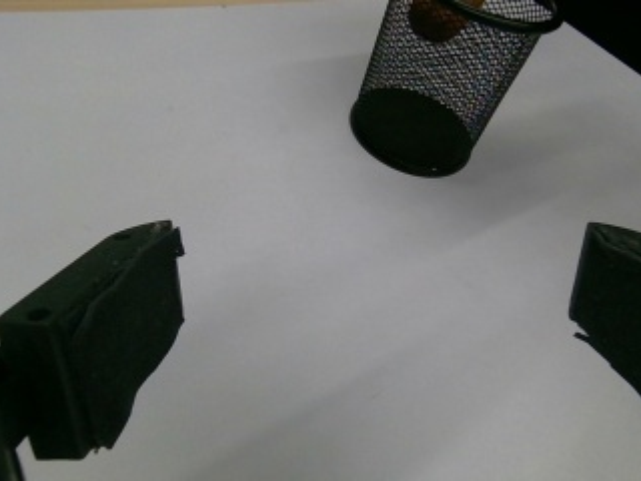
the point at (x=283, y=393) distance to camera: 0.17 m
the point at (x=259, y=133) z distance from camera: 0.25 m
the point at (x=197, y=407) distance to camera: 0.16 m
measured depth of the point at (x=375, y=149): 0.26 m
